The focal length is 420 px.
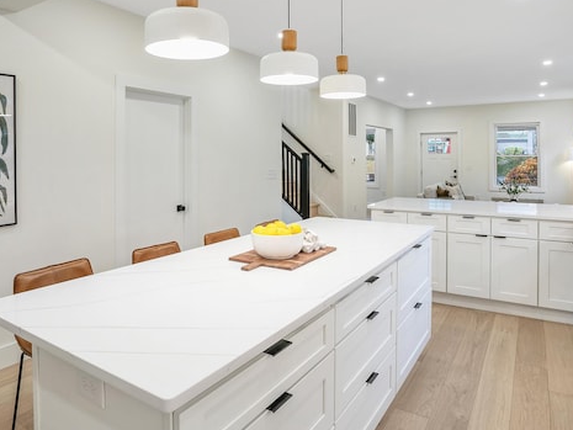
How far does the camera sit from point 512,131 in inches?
361

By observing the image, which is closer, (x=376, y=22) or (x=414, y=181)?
(x=376, y=22)

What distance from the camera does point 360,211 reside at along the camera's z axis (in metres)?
7.47

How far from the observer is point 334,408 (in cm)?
159

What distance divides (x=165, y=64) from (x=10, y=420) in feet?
9.27

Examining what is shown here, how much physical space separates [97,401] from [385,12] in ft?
11.4

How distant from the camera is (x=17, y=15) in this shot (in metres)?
2.67

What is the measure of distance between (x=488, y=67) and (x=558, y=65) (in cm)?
86

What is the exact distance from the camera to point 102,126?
321 centimetres

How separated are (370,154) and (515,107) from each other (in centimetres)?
323

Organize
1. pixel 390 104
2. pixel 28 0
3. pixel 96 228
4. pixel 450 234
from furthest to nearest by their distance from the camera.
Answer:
pixel 390 104, pixel 450 234, pixel 96 228, pixel 28 0

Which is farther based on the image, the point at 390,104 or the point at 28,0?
the point at 390,104

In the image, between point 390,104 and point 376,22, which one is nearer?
point 376,22

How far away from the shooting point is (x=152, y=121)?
3.70 meters

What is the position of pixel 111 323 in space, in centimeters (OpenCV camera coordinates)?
(-52, 32, 127)

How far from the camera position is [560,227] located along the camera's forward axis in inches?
134

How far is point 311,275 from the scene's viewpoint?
5.78ft

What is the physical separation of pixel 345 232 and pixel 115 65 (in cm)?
223

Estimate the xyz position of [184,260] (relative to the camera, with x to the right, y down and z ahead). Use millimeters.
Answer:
(-502, 222, 2066)

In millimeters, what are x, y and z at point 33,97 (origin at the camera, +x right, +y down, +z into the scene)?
(-1701, -790, 2798)

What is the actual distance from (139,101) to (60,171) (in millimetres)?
978

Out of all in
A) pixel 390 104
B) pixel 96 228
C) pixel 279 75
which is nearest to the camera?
pixel 279 75

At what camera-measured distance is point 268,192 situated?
16.4 feet
